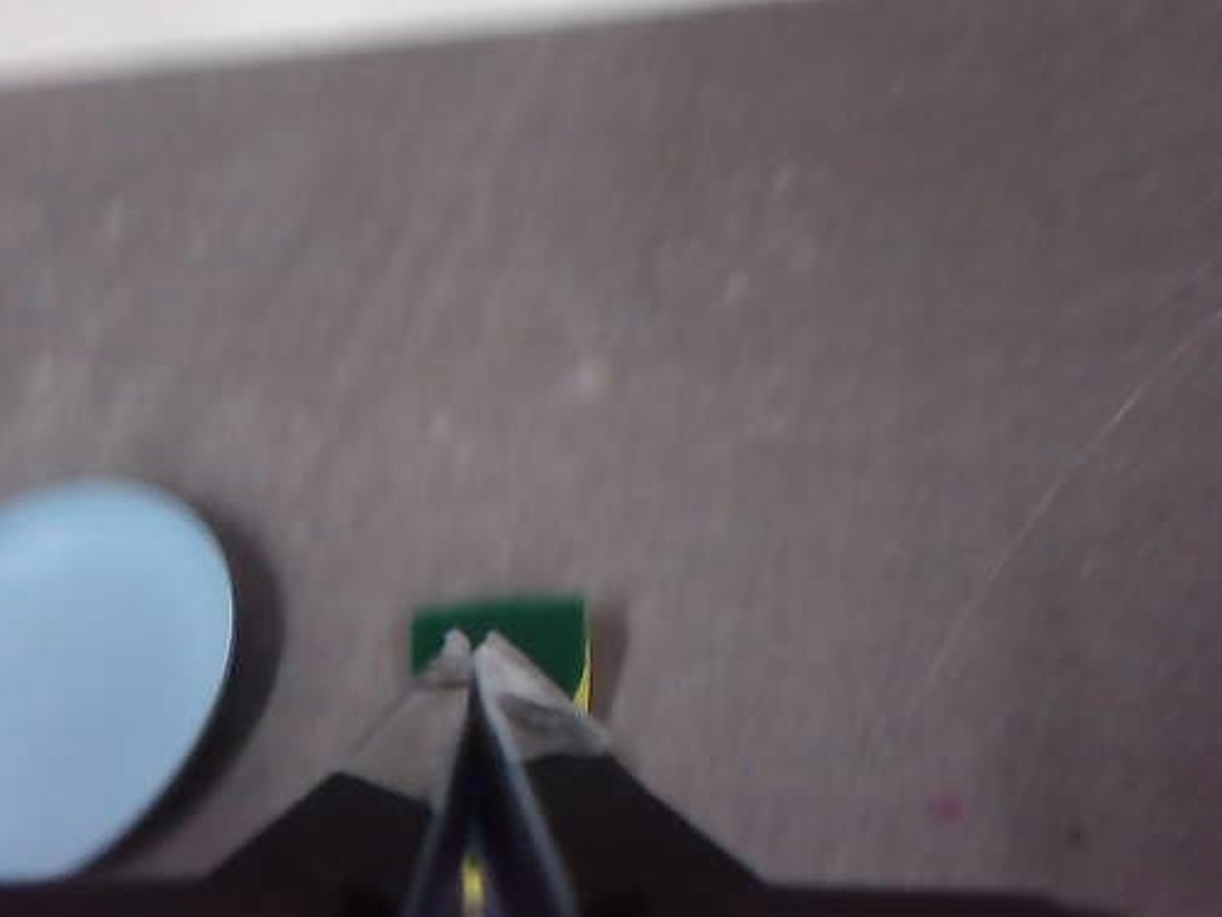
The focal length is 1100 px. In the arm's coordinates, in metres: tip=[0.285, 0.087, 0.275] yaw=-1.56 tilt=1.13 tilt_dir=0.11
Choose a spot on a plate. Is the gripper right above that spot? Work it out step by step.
Plate: pixel (20, 686)
Spot straight below the gripper: below the image
Error right in the image ≈ -0.255 m
Error up in the image ≈ 0.182 m
Image right, in the arm's axes = (cos(yaw), sin(yaw)) = (cos(-1.56), sin(-1.56)) = (0.011, -1.000)
Image up, in the arm's axes = (-sin(yaw), cos(yaw)) = (1.000, 0.011)
Move = error right * image right + error up * image up = -0.255 * (0.011, -1.000) + 0.182 * (1.000, 0.011) = (0.179, 0.257) m
New position = tip + move = (0.285, 0.087) + (0.179, 0.257) = (0.464, 0.344) m
Distance to move = sqrt(0.179^2 + 0.257^2) = 0.313 m
Lined up (within 0.02 m)? 0.313 >= 0.02, so no
